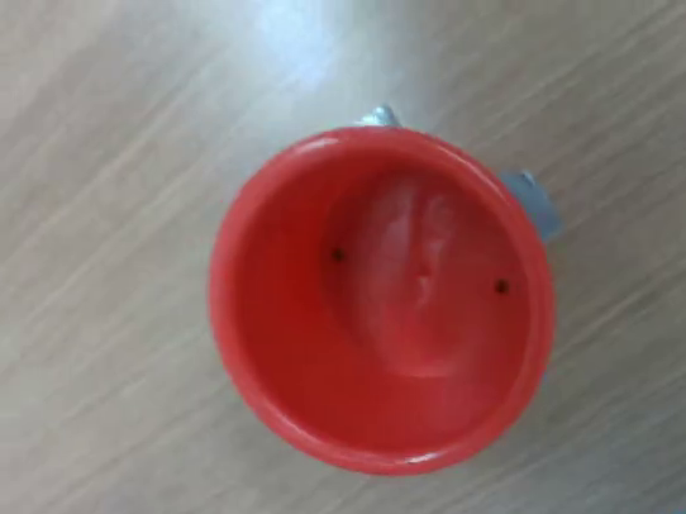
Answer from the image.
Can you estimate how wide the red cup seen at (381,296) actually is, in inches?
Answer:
3.7
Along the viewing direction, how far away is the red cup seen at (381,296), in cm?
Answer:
27.7
